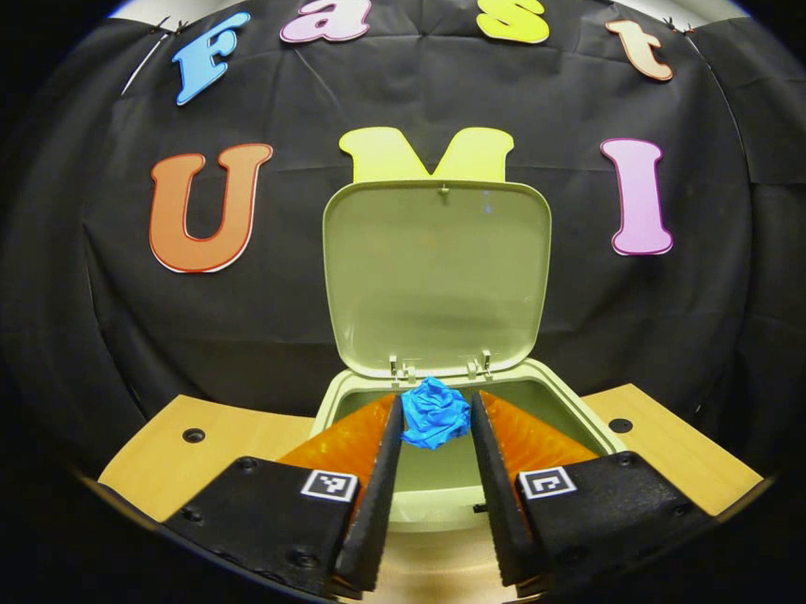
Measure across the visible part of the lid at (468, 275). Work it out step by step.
Actual span ≈ 19.3 cm
Edges: (325, 281), (547, 273)
Apparent span = √((547 − 325)² + (281 − 273)²) = 222 px
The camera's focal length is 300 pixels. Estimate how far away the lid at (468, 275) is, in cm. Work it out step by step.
Distance from the camera = focal length × actual span / apparent span = 300 × 19.3 / 222 = 26.1 cm
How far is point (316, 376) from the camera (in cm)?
55.4
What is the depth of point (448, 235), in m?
0.240
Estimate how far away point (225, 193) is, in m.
0.474
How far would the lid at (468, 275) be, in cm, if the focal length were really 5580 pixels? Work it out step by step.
Distance from the camera = focal length × actual span / apparent span = 5580 × 19.3 / 222 = 485.1 cm
